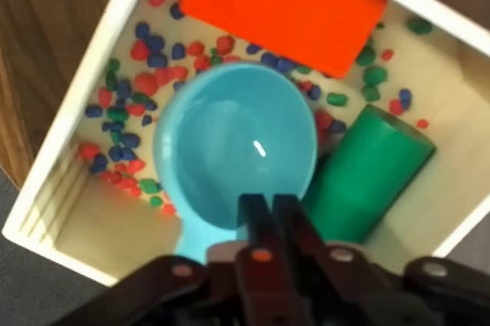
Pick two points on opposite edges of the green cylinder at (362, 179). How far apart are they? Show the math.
Physical size ~ 3.0 cm
Opposite edges: (330, 154), (393, 203)
Size in pixels = sqrt((393 - 330)**2 + (203 - 154)**2) = 80 px
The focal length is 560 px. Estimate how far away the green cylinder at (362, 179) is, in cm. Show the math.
Depth = focal length * physical size / size in pixels = 560 * 3.0 / 80 = 21.0 cm
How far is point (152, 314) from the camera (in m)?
0.108
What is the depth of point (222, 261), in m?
0.133
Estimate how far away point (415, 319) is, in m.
0.097
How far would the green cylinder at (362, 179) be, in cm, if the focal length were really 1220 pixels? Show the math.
Depth = focal length * physical size / size in pixels = 1220 * 3.0 / 80 = 45.8 cm
